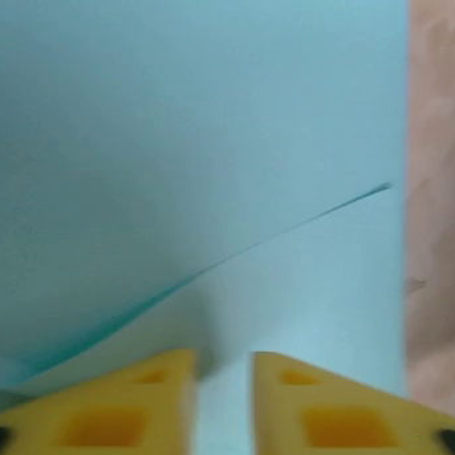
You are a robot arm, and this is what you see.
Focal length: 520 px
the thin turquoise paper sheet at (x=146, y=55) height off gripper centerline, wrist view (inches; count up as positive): 2
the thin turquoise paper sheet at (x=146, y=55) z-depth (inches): 3
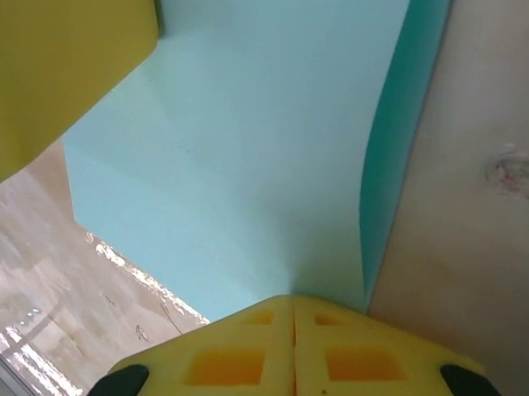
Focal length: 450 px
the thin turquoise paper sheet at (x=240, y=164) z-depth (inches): 3
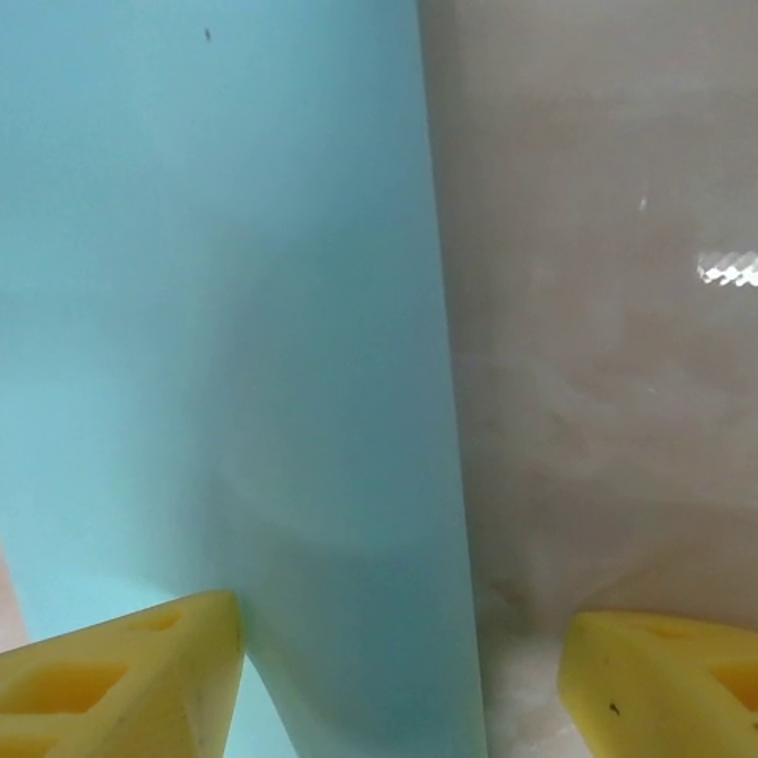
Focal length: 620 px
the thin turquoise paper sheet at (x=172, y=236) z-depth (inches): 3
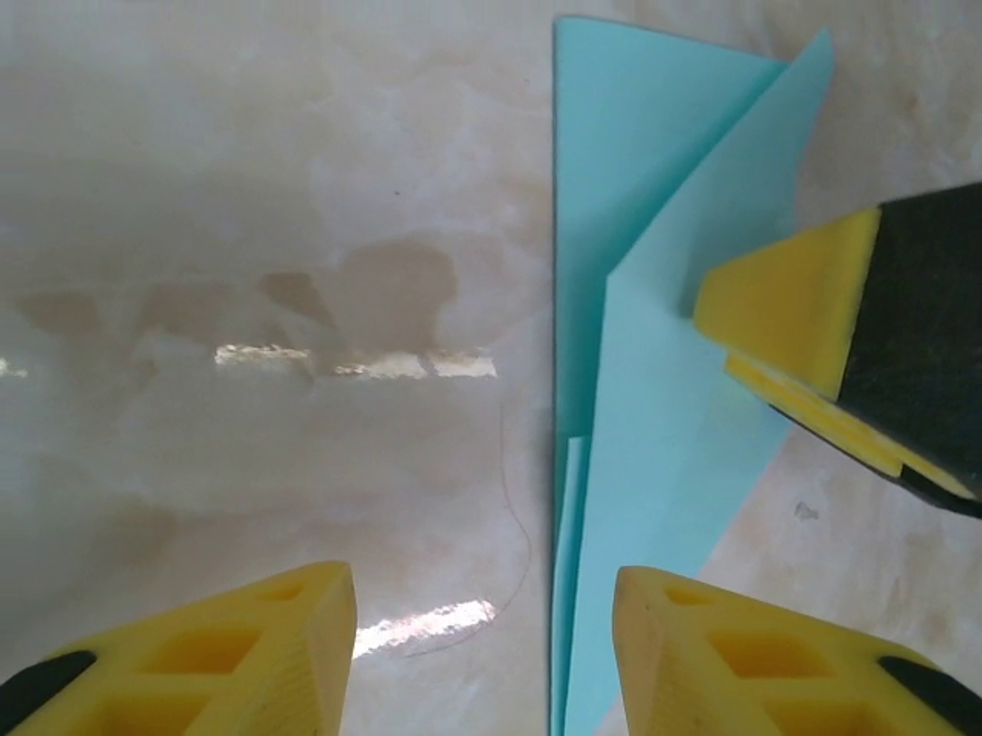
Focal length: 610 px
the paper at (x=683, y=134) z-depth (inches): 6
